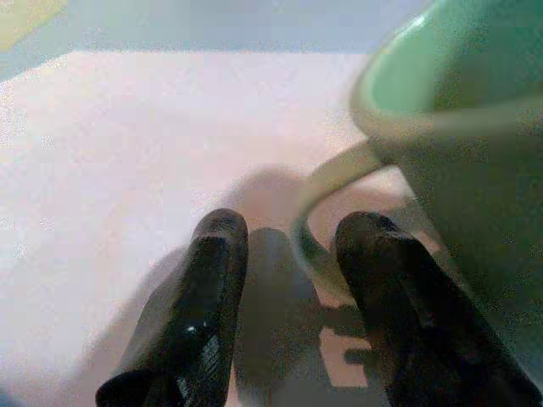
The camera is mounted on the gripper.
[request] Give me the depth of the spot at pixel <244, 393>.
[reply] 8.6 cm.
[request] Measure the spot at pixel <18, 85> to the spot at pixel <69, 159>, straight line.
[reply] 9.8 cm.
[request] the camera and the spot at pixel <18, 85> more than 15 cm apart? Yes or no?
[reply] Yes.
